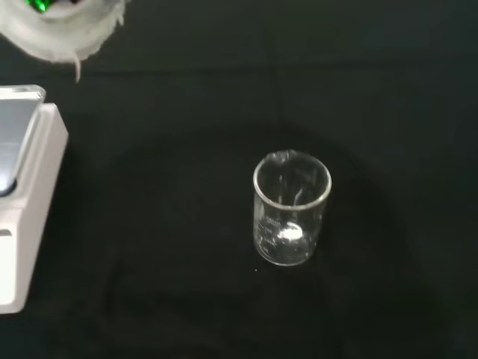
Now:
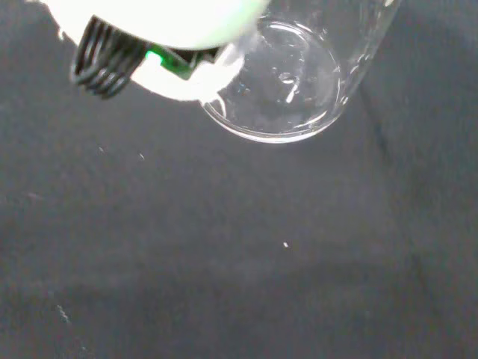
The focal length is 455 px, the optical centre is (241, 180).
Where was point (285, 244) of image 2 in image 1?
[256, 270]
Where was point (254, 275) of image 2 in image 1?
[240, 285]
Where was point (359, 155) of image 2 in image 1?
hidden
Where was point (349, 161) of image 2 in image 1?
hidden
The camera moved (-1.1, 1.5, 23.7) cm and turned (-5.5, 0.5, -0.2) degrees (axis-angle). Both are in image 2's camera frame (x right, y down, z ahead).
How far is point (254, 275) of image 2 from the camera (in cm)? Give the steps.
Match in image 1: (240, 285)
Lens distortion: small
With the camera's turn undone = (240, 285) rotated by (5.5, -0.5, 0.2) degrees = (236, 240)
Parallax in y = 240 - 275 = -35 px
Pixels from centre = 240 - 180 = 60 px
Depth = (focal length * move down - pixels from centre * move ahead) / parallax = (455 * 1.5 - 60 * 23.7) / (-35) = (682.5 - 1422) / (-35) = -739.5 / (-35) = 21.1 cm
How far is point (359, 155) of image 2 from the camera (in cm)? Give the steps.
Match in image 1: hidden, so can't triangulate
Depth by eye: about 24.7 cm
